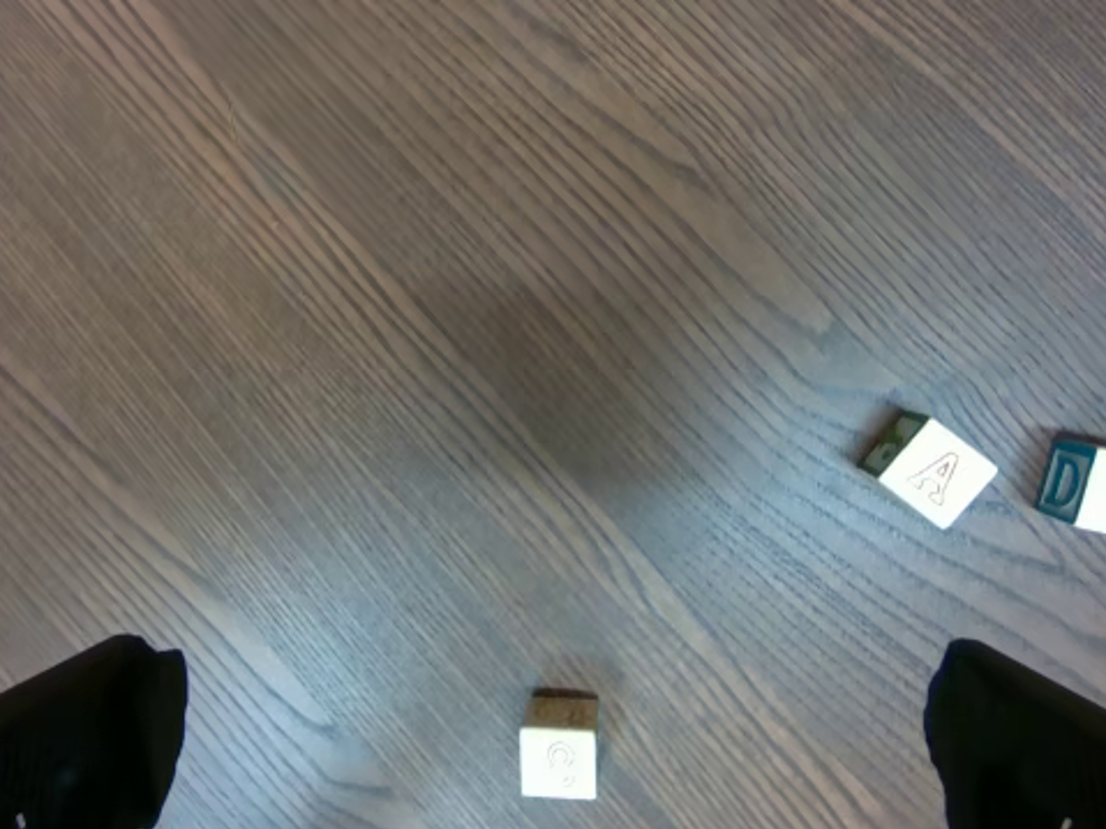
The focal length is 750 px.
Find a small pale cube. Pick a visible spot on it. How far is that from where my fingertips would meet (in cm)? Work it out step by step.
Where the fingertips would meet: pixel (518, 684), depth ~ 9.5 cm
Small pale cube: pixel (557, 735), depth ~ 30.3 cm
Forward = object depth - fingertip depth = 30.3 - 9.5 = 20.8 cm
Right of the fingertips ~ 1.4 cm
Down from the fingertips ~ 9.4 cm
Straight-line distance = sqrt(forward**2 + right**2 + down**2) = sqrt(20.8**2 + 1.4**2 + 9.4**2) = 22.9 cm
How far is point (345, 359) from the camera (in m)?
0.33
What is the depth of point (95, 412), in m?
0.35
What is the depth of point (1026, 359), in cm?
29.3
